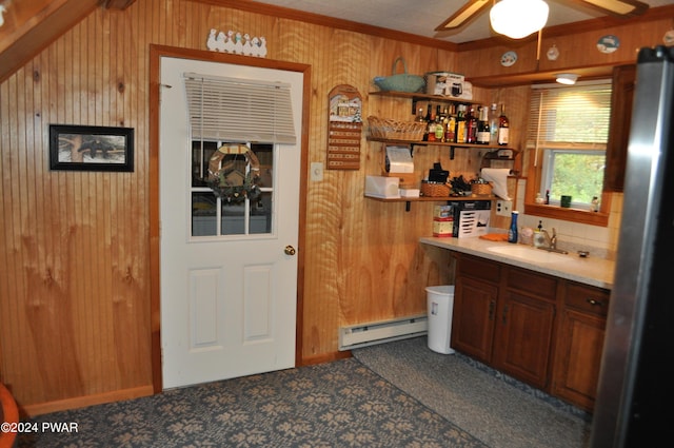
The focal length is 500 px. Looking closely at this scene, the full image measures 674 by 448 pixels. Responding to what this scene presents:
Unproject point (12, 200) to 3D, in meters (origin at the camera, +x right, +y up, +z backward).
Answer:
(-1.78, 0.13, -2.77)

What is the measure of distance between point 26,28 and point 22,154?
0.99 m

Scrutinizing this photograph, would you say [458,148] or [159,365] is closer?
[159,365]

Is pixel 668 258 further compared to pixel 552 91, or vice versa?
pixel 552 91

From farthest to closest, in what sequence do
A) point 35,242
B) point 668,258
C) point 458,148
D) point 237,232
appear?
point 458,148, point 237,232, point 35,242, point 668,258

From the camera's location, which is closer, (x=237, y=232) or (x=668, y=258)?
(x=668, y=258)

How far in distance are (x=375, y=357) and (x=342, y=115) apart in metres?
1.84

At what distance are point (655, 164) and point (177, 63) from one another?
2.90 metres

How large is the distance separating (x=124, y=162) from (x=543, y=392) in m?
3.03

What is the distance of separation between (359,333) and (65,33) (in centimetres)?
280

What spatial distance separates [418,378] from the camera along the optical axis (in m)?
3.57

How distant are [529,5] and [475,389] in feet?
8.07

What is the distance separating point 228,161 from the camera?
3.28m

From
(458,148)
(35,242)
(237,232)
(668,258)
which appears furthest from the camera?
(458,148)

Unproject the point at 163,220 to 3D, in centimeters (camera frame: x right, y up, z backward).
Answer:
(-108, 2, -314)

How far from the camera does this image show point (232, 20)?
3182mm

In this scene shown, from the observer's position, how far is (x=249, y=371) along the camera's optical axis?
3.53 meters

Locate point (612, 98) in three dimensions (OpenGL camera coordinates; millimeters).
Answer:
(1660, 756, -3043)

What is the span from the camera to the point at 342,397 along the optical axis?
3301 mm

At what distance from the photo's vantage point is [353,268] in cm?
390

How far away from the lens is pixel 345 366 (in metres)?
3.78

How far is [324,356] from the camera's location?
384 cm

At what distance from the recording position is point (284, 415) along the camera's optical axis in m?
3.06
